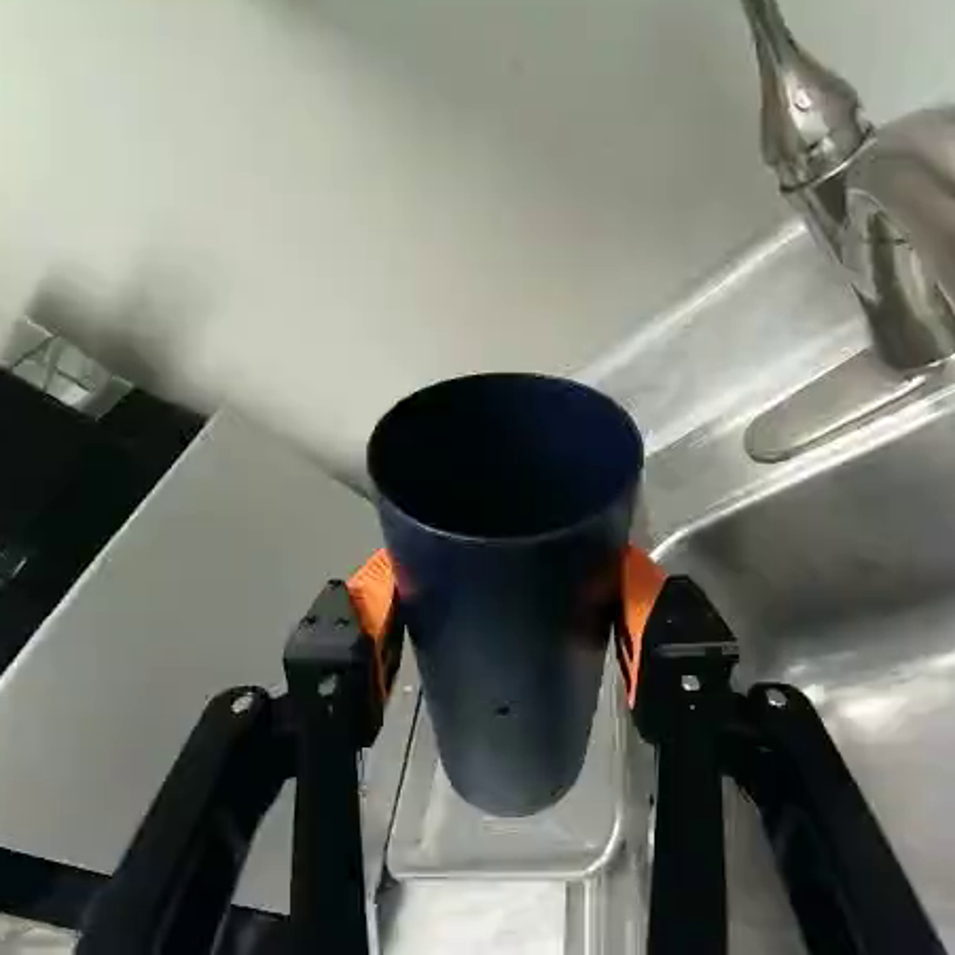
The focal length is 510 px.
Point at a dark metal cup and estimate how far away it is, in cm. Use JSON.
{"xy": [507, 473], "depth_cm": 18.9}
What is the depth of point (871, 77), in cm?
32.2
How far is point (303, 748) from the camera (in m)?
0.108
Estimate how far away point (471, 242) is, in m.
0.424
